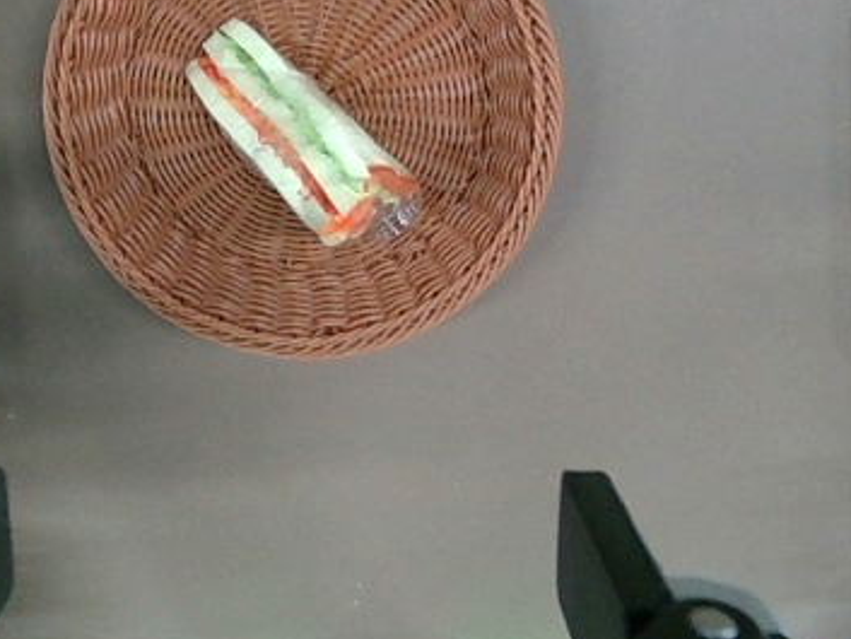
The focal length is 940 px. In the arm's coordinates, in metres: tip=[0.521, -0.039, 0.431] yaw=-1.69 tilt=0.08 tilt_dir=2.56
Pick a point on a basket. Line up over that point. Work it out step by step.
Basket: at (138, 30)
Where the gripper would land: (354, 140)
Offset right in the image ≈ -0.131 m
Offset up in the image ≈ 0.051 m
Image right, in the arm's axes = (cos(yaw), sin(yaw)) = (cos(-1.69), sin(-1.69)) = (-0.119, -0.993)
Image up, in the arm's axes = (-sin(yaw), cos(yaw)) = (0.993, -0.119)
Move = offset right × image right + offset up × image up = -0.131 × (-0.119, -0.993) + 0.051 × (0.993, -0.119) = (0.066, 0.124) m
Goal = tip + move = (0.521, -0.039) + (0.066, 0.124) = (0.587, 0.085) m
Length of the move = √(0.066² + 0.124²) = 0.140 m
Already lined up (within 0.02 m)? 0.140 ≥ 0.02, so no
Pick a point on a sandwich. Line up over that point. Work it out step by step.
Sandwich: at (300, 129)
Where the gripper would land: (354, 140)
Offset right in the image ≈ -0.028 m
Offset up in the image ≈ 0.005 m
Image right, in the arm's axes = (cos(yaw), sin(yaw)) = (cos(-1.69), sin(-1.69)) = (-0.119, -0.993)
Image up, in the arm's axes = (-sin(yaw), cos(yaw)) = (0.993, -0.119)
Move = offset right × image right + offset up × image up = -0.028 × (-0.119, -0.993) + 0.005 × (0.993, -0.119) = (0.008, 0.027) m
Goal = tip + move = (0.521, -0.039) + (0.008, 0.027) = (0.529, -0.012) m
Length of the move = √(0.008² + 0.027²) = 0.028 m
Already lined up (within 0.02 m)? 0.028 ≥ 0.02, so no
